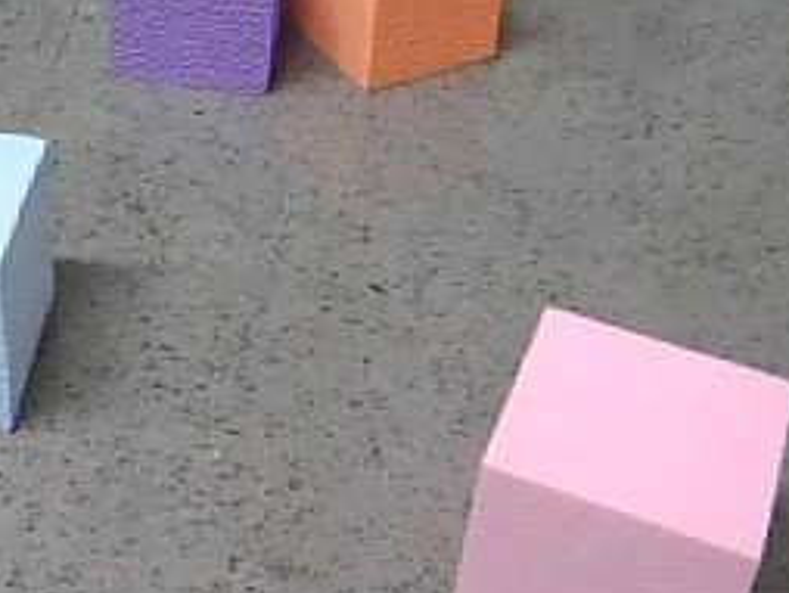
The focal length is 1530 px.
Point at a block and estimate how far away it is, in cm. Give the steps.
Pixel: (638, 448)
Endpoints: (482, 463), (759, 555)
Size in the image = √((759 − 482)² + (555 − 463)²) = 292 px
Real size ≈ 6.1 cm
Depth = focal length × real size / size in the image = 1530 × 6.1 / 292 = 32.0 cm
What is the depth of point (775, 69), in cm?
59.4
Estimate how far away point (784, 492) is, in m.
0.419
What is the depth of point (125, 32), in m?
0.552
